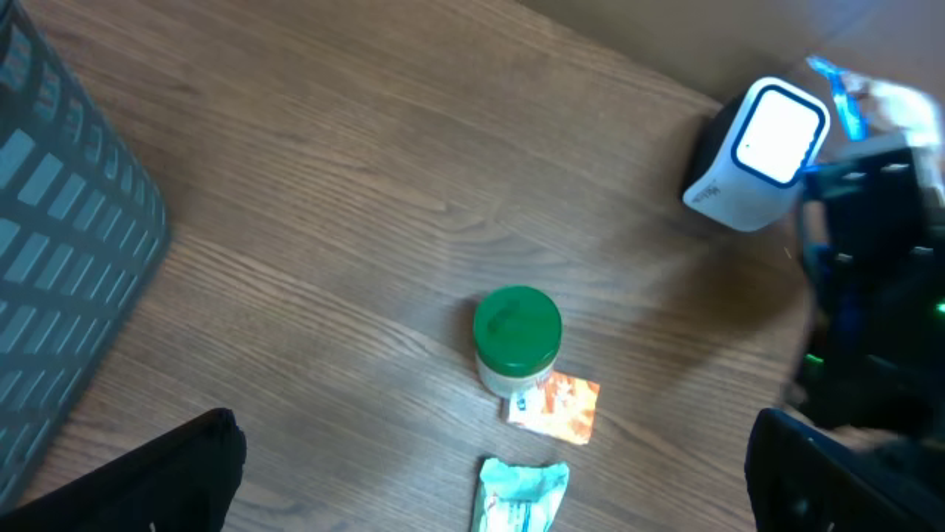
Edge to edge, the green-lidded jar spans 6.1 cm.
